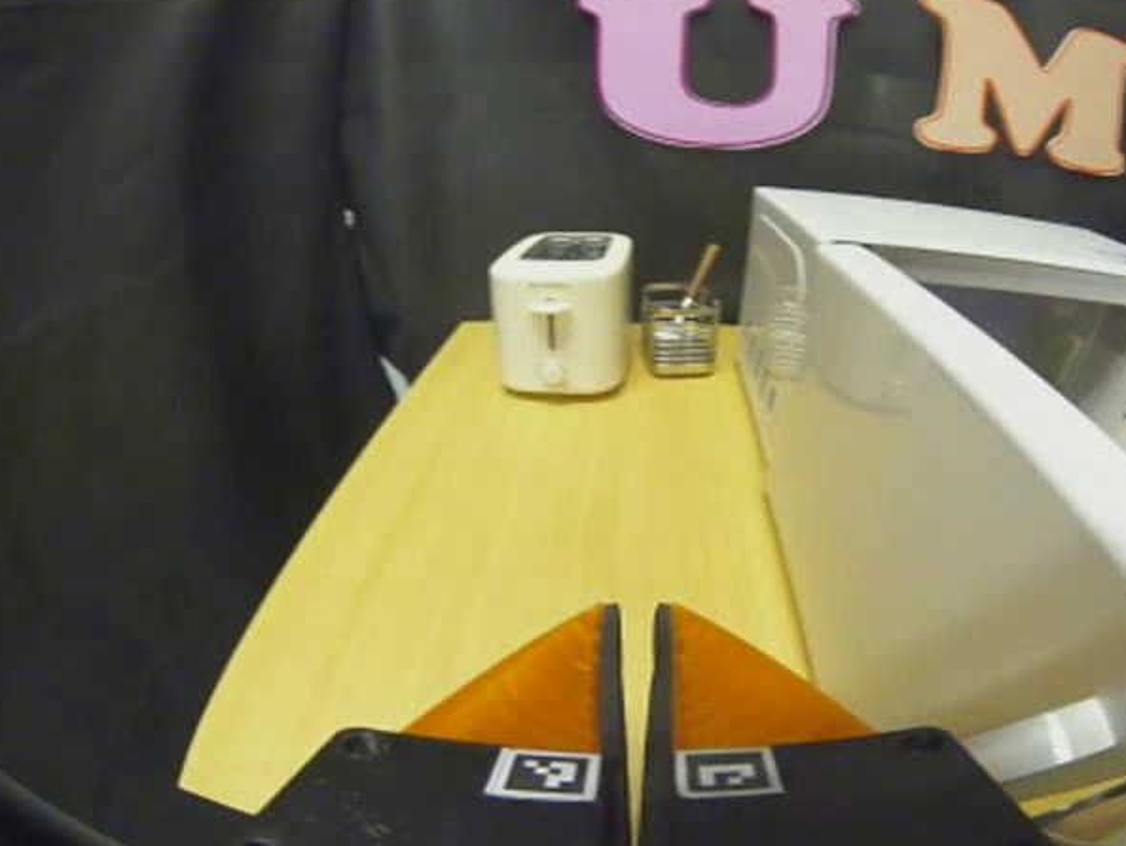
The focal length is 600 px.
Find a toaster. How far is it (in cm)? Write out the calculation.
Pixel: (562, 312)
Opposite edges: (491, 314), (628, 314)
Apparent size = 628 - 491 = 137 px
True size: about 12.9 cm
Depth = focal length * true size / apparent size = 600 * 12.9 / 137 = 56.5 cm
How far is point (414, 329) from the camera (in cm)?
77.9
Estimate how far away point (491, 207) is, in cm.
71.8
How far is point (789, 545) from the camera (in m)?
0.38
